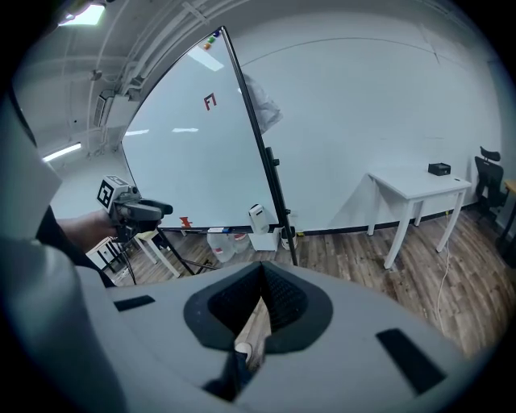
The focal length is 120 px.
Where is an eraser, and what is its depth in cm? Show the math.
Pixel: (258, 215)
Endpoints: (254, 206), (263, 233)
Apparent size = sqrt((263 - 254)^2 + (233 - 206)^2) = 28 px
True size: about 12.0 cm
Distance from the camera = focal length * true size / apparent size = 120 * 12.0 / 28 = 51.4 cm
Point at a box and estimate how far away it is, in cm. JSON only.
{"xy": [264, 240], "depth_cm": 147.1}
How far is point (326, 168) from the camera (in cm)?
114.3
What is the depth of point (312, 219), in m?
1.445
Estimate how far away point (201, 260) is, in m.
1.661
